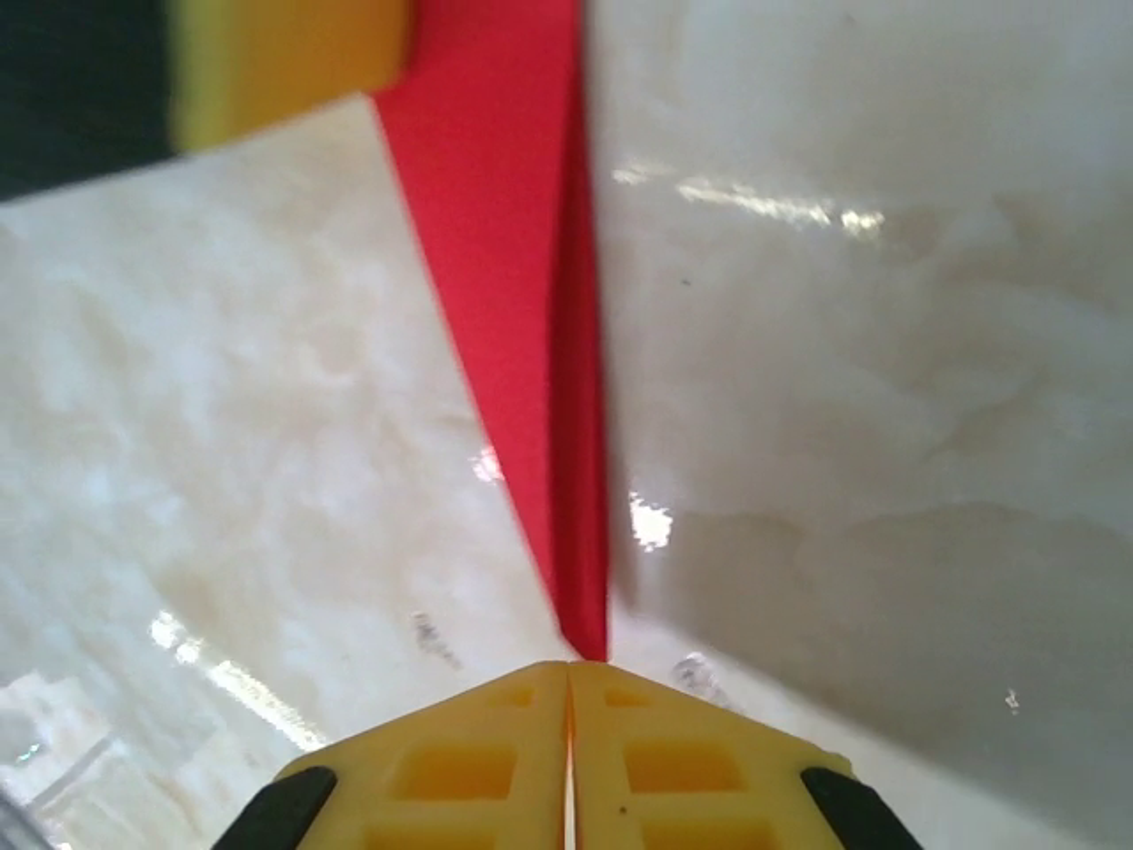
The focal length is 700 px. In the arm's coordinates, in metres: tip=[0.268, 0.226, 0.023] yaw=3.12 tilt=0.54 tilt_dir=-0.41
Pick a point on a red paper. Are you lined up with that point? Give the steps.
Red paper: at (485, 115)
Where the gripper would land: (615, 647)
Gap right in the picture ≈ -0.018 m
Gap up in the picture ≈ 0.076 m
Picture right, in the arm's axes = (cos(yaw), sin(yaw)) = (cos(3.12), sin(3.12)) = (-1.000, 0.022)
Picture up, in the arm's axes = (-sin(yaw), cos(yaw)) = (-0.022, -1.000)
Move = gap right × picture right + gap up × picture up = -0.018 × (-1.000, 0.022) + 0.076 × (-0.022, -1.000) = (0.016, -0.076) m
Target = tip + move = (0.268, 0.226) + (0.016, -0.076) = (0.284, 0.150) m
Length of the move = √(0.016² + (-0.076)²) = 0.078 m
Lined up (within 0.02 m)? 0.078 ≥ 0.02, so no
